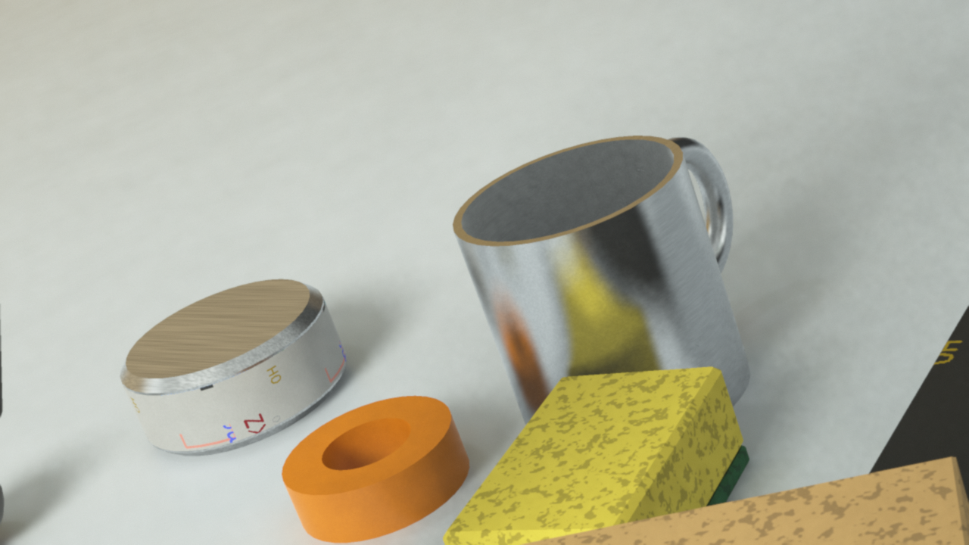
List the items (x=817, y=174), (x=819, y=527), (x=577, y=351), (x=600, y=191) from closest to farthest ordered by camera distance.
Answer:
1. (x=819, y=527)
2. (x=577, y=351)
3. (x=600, y=191)
4. (x=817, y=174)

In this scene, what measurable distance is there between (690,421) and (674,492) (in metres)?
0.023

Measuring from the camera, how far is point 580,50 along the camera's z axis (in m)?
1.021

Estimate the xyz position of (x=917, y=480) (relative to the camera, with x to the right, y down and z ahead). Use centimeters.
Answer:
(8.6, 4.1, 36.4)

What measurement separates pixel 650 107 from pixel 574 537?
0.529 m

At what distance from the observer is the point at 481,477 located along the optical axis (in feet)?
2.005

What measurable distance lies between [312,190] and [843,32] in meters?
0.282

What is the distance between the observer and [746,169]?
30.69 inches

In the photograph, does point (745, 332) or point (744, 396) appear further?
point (745, 332)

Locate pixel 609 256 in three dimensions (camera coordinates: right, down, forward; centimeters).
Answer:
(3.8, -0.5, 56.3)

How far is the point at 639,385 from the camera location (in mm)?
556

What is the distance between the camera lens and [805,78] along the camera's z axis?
858mm

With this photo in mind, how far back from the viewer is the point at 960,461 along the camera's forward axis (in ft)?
1.485

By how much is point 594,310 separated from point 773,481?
0.076 metres

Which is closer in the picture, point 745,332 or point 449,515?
point 449,515

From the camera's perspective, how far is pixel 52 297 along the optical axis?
3.069 ft

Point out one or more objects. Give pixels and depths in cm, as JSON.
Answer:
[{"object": "mug", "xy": [607, 267], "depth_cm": 56.4}]

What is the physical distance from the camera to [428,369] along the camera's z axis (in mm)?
704
